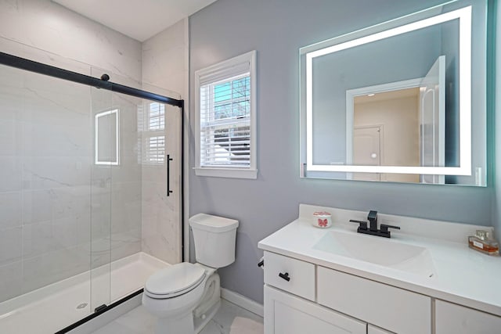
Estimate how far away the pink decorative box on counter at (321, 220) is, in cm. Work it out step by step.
Endpoints: (312, 219), (331, 219)
Actual size ≈ 11.4 cm
Size in pixels = 331 − 312 = 19 px
Focal length ≈ 220 px
Depth = focal length × actual size ÷ size in pixels = 220 × 11.4 ÷ 19 = 132.0 cm
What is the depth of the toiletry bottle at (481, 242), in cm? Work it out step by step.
Endpoints: (467, 236), (498, 245)
Actual size ≈ 14.2 cm
Size in pixels = √((498 − 467)² + (245 − 236)²) = 32 px
Depth = focal length × actual size ÷ size in pixels = 220 × 14.2 ÷ 32 = 97.6 cm
